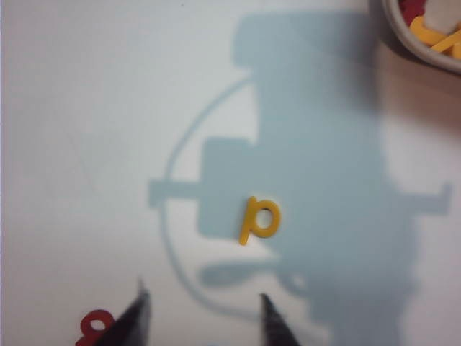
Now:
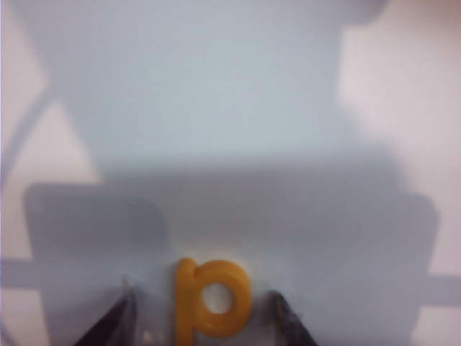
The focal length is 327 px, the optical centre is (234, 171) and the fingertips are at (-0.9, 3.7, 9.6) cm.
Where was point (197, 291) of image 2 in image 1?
[255, 212]
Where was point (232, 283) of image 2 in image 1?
[273, 210]
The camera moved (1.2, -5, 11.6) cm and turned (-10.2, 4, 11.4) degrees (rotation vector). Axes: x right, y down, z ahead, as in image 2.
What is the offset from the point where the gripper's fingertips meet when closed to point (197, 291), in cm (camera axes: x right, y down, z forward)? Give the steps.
Match in image 1: (255, 212)
Lens distortion: small
Without the rotation = (255, 212) rotated by (10.2, -4, -11.4) degrees = (234, 151)
Disparity in y = 151 - 291 = -140 px
Pixels from centre = 151 - 171 = -20 px
Depth = (focal length * move down - pixels from centre * move ahead) / disparity = (327 * (-5) - (-20) * 11.6) / (-140) = (-1635 - (-232)) / (-140) = -1403 / (-140) = 10.0 cm
Right of the camera = (x - centre x) * depth / focal length = (197 - 234) * 10.0 / 327 = -1.1 cm
Down from the camera = (y - centre y) * depth / focal length = (291 - 171) * 10.0 / 327 = 3.7 cm
Offset = (right, down, depth) - fingertips = (-1.1, 3.7, 10.0) - (-0.9, 3.7, 9.6) = (-0.2, 0.0, 0.4) cm
Between the fingers? yes
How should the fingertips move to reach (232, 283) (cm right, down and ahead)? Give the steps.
Match in image 1: (273, 210)
Lens distortion: small
Without the rotation = (273, 210) rotated by (10.2, -4, -11.4) degrees = (251, 146)
Disparity in y = 146 - 283 = -137 px
Pixels from centre = 146 - 171 = -25 px
Depth = (focal length * move down - pixels from centre * move ahead) / disparity = (327 * (-5) - (-25) * 11.6) / (-137) = (-1635 - (-290)) / (-137) = -1345 / (-137) = 9.8 cm
Right of the camera = (x - centre x) * depth / focal length = (232 - 234) * 9.8 / 327 = -0.1 cm
Down from the camera = (y - centre y) * depth / focal length = (283 - 171) * 9.8 / 327 = 3.4 cm
Offset = (right, down, depth) - fingertips = (-0.1, 3.4, 9.8) - (-0.9, 3.7, 9.6) = (0.8, -0.3, 0.2) cm
Between the fingers? yes
